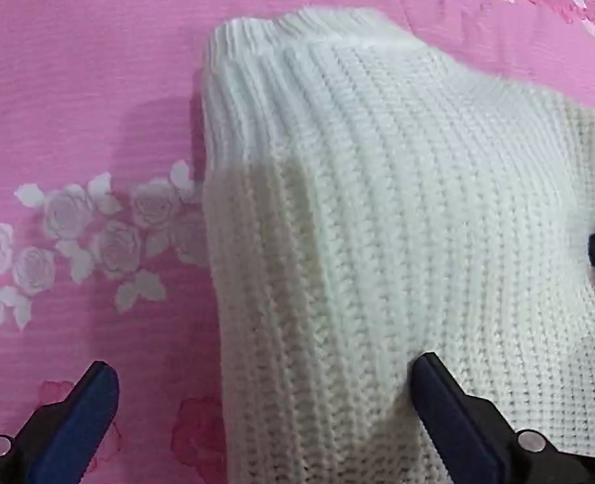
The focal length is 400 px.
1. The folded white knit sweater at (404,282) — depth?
The folded white knit sweater at (404,282) lies at roughly 110 mm from the camera.
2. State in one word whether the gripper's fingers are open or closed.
Open
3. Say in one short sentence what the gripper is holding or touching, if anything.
One gripper finger is touching the white knit garment.
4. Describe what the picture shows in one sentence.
A white ribbed knit garment lies on a pink cloth with a floral pattern, with dark gripper fingers reaching in from the bottom of the view.
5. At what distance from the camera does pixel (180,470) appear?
The distance from the camera to pixel (180,470) comes out to 140 mm.
